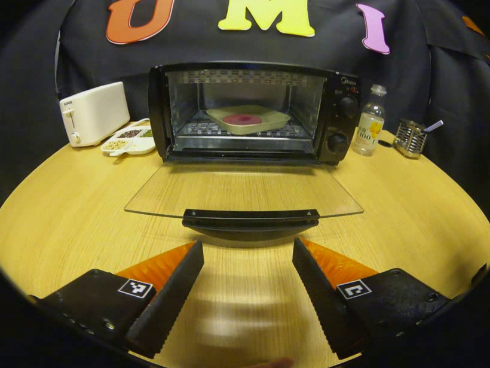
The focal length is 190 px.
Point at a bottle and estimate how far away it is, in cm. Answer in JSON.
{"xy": [371, 116], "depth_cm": 33.5}
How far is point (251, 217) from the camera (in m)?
0.166
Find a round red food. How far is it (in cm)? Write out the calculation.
Location: (239, 118)
Edge pixels: (223, 119), (261, 119)
Span in pixels = 261 - 223 = 38 px
Physical span ~ 7.3 cm
Distance = focal length * physical span / span in pixels = 190 * 7.3 / 38 = 36.5 cm
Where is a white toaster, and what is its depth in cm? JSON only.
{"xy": [93, 110], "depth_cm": 32.1}
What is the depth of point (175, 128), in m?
0.299
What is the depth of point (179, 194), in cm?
25.5
